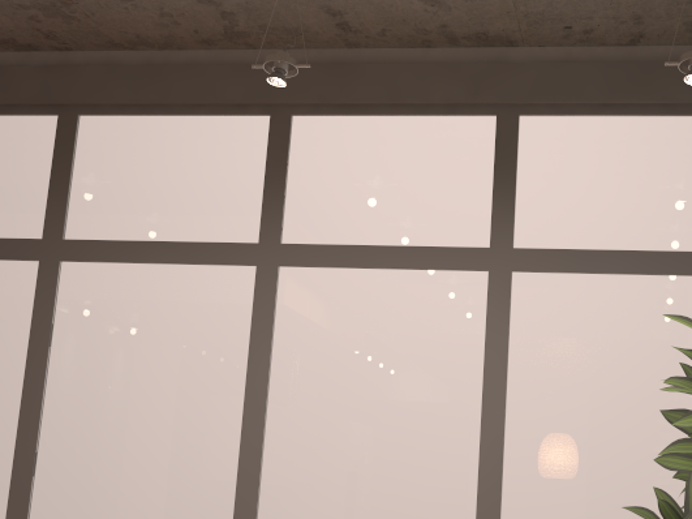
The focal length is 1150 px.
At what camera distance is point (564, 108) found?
4.87 metres

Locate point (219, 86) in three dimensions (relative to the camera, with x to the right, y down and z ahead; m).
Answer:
(-0.56, -0.77, 5.26)

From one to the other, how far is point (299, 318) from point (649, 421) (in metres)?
1.54

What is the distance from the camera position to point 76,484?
199 inches

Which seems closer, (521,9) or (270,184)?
(521,9)

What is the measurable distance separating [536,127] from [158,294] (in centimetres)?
181

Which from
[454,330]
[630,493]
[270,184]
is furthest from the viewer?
[270,184]

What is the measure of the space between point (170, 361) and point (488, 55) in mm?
1925

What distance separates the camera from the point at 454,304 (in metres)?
4.81

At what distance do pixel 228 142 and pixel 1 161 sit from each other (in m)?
1.09

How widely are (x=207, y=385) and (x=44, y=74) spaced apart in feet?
5.49

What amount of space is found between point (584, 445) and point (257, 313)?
151 centimetres

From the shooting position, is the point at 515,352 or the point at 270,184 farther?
the point at 270,184

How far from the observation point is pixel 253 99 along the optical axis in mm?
5206

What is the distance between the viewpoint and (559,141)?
15.9 feet

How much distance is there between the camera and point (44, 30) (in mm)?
5330

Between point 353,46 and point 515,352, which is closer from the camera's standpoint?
point 515,352

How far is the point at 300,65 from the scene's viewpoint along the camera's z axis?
435 cm

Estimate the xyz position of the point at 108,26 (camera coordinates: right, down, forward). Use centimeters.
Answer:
(-104, -102, 521)

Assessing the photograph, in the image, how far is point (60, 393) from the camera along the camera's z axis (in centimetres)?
517

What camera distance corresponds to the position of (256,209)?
513 centimetres

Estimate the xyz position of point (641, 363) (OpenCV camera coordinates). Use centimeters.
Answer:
(120, 42, 457)

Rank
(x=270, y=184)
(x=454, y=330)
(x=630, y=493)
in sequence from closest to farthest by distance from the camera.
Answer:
(x=630, y=493), (x=454, y=330), (x=270, y=184)
